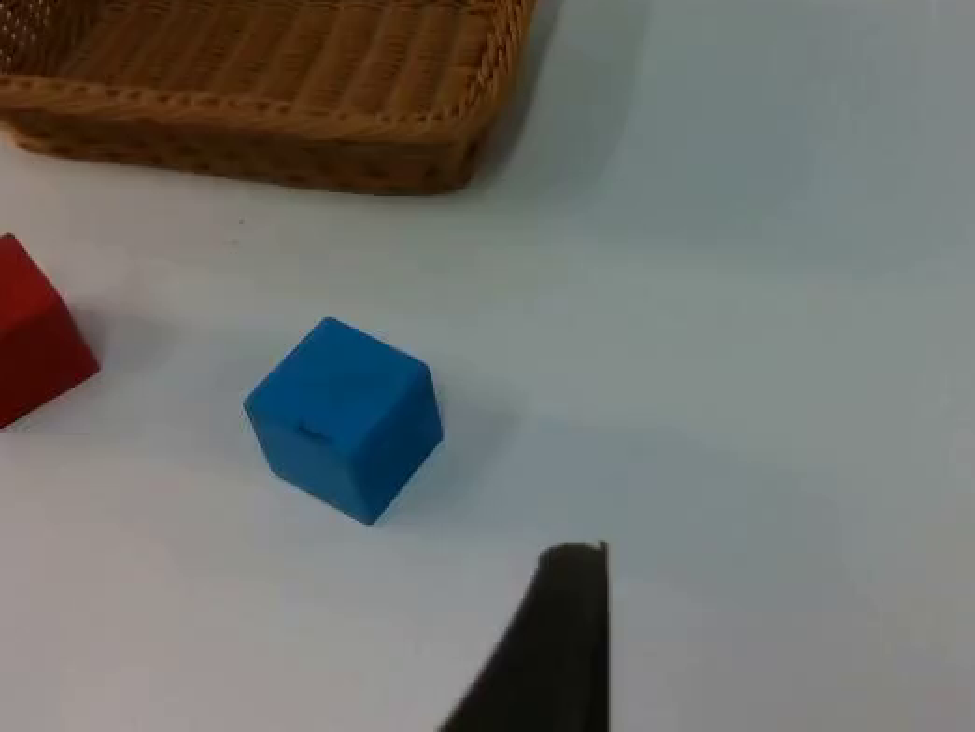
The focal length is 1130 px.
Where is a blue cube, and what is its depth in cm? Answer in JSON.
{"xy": [346, 421], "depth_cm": 41.5}
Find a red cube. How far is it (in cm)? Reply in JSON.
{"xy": [38, 342], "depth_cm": 46.0}
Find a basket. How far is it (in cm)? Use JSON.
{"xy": [264, 23], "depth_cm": 63.2}
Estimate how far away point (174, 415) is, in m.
0.477
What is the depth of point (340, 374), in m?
0.429
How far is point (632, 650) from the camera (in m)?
0.407
